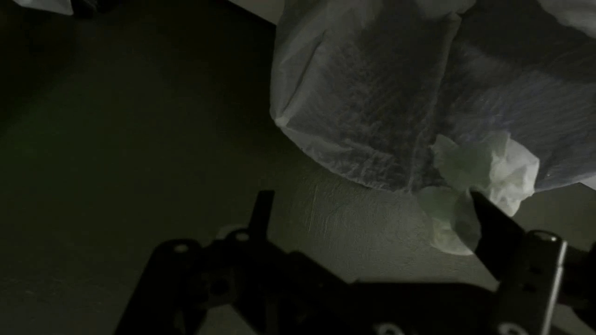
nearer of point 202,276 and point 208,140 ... Point 202,276
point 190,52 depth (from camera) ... 48.1 centimeters
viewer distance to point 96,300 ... 36.8 centimeters
